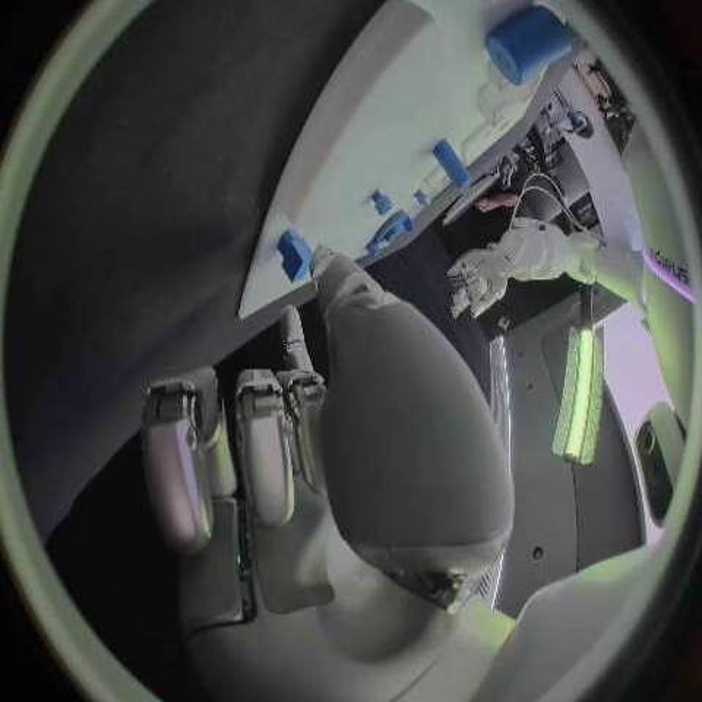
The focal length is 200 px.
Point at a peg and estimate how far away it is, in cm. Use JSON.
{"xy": [291, 250], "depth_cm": 12.2}
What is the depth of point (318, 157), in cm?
7.8
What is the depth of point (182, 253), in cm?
7.6
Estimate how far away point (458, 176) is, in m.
0.12
